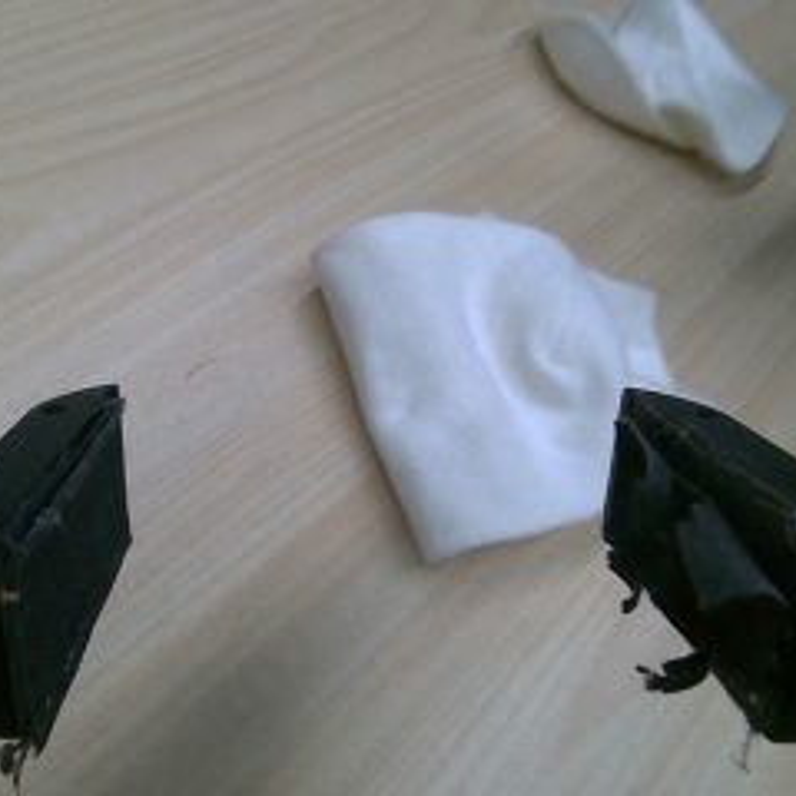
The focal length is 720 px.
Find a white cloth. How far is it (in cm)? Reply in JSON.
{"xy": [495, 339], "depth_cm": 17.2}
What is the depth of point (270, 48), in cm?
24.4
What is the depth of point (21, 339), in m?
0.161
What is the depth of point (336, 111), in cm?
23.5
